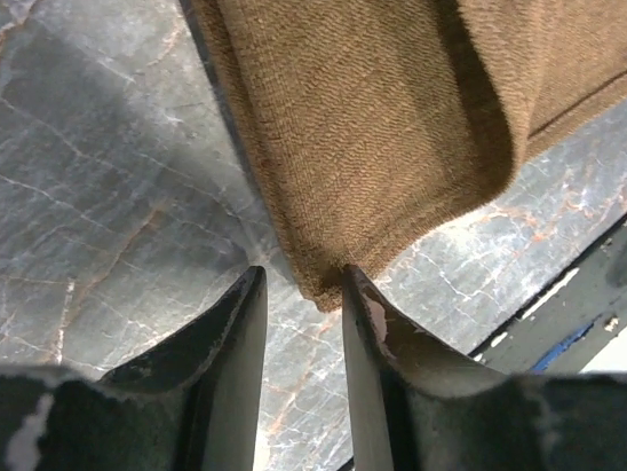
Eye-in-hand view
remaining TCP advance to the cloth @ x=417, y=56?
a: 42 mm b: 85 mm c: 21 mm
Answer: a
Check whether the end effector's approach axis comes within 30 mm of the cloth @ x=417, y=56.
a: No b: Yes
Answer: a
